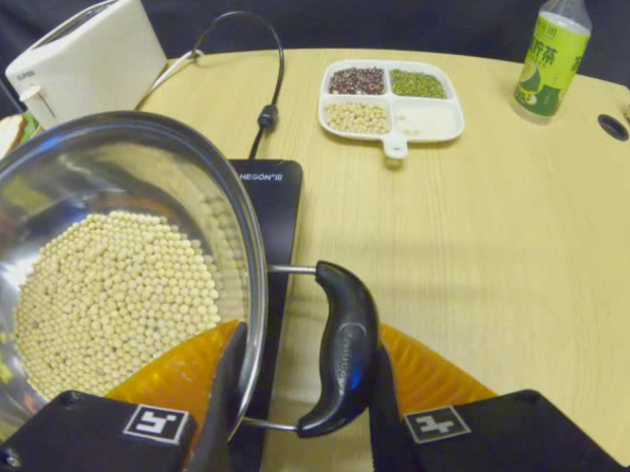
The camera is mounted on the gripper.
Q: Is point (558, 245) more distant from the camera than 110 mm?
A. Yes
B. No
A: A. Yes
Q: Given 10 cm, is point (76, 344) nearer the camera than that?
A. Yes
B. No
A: B. No
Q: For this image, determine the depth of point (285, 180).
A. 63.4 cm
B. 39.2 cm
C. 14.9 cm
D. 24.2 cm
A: D. 24.2 cm
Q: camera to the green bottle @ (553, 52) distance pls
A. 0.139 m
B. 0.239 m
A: B. 0.239 m
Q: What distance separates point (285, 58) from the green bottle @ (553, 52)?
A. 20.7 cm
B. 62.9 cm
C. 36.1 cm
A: C. 36.1 cm
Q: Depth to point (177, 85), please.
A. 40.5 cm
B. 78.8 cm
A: A. 40.5 cm
